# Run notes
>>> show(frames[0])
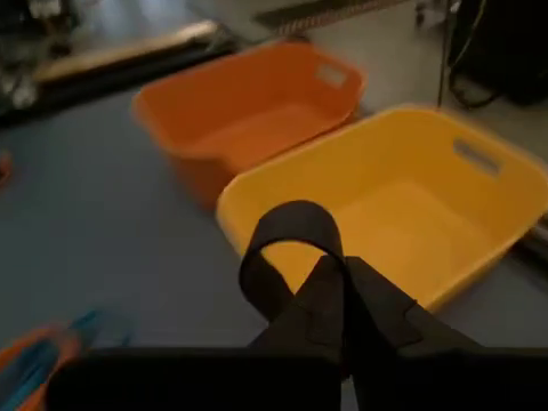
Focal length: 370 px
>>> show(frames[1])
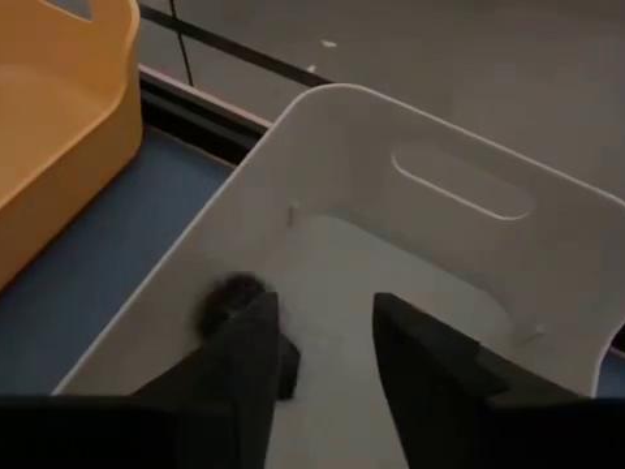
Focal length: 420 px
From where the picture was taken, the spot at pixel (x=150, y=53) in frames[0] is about 588 mm away.
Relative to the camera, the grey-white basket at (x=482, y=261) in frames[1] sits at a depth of 202 mm.
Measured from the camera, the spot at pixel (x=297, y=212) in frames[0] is 110 mm away.
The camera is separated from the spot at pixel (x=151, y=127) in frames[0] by 327 mm.
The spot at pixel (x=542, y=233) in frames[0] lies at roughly 276 mm from the camera.
